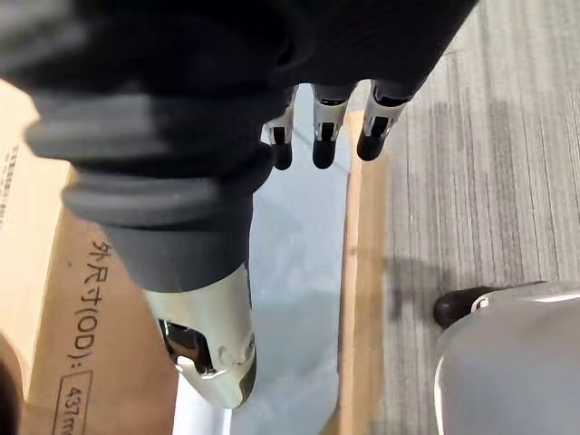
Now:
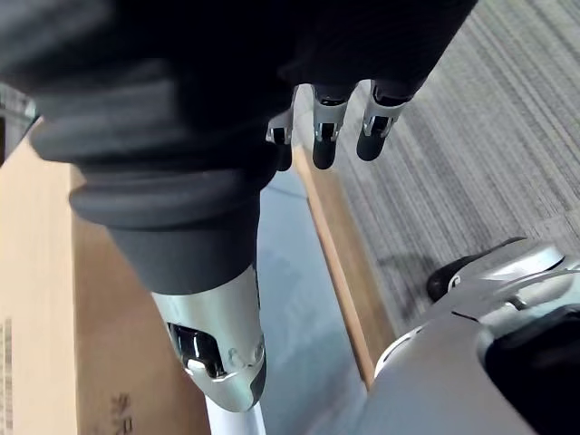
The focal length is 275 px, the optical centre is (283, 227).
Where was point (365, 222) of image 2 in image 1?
[397, 218]
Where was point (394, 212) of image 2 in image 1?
[432, 219]
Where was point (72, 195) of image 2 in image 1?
on the gripper
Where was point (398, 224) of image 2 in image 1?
[430, 232]
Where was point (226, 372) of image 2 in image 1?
on the gripper
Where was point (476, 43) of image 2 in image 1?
out of view
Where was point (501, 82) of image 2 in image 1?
out of view
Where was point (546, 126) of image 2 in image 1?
out of view
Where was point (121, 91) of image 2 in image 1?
on the gripper
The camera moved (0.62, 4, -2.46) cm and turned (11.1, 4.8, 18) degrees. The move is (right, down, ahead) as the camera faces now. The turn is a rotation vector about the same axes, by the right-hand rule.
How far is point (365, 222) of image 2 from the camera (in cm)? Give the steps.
In image 1: (397, 218)
Lens distortion: small
Without the rotation = (397, 218) rotated by (-11.1, -4.8, -18) degrees = (371, 240)
Disparity in y = 240 − 222 = 18 px
Pixels from centre = 240 − 227 = 13 px
Depth = (focal length × move down − pixels from centre × move ahead) / disparity = (275 × 4 − 13 × (-2.46)) / 18 = (1100 − (-31.98)) / 18 = 1131.98 / 18 = 62.9 cm
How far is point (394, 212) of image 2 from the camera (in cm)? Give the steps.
In image 1: (432, 219)
Lens distortion: small
Without the rotation = (432, 219) rotated by (-11.1, -4.8, -18) degrees = (402, 230)
Disparity in y = 230 − 212 = 18 px
Pixels from centre = 230 − 227 = 3 px
Depth = (focal length × move down − pixels from centre × move ahead) / disparity = (275 × 4 − 3 × (-2.46)) / 18 = (1100 − (-7.38)) / 18 = 1107.38 / 18 = 61.5 cm
